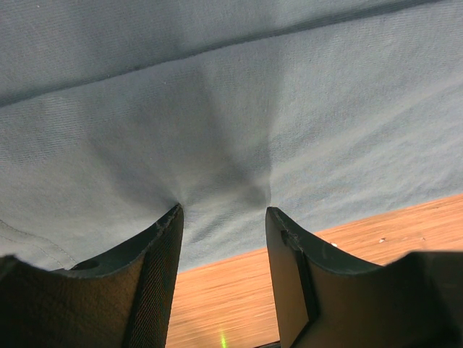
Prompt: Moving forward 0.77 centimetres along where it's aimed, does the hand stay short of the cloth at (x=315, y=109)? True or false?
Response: true

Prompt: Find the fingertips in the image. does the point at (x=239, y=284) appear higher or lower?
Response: lower

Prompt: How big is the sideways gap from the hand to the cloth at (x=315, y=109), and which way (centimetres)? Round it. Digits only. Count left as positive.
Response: -4

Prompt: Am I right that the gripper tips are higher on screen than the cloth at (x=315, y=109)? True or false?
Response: false

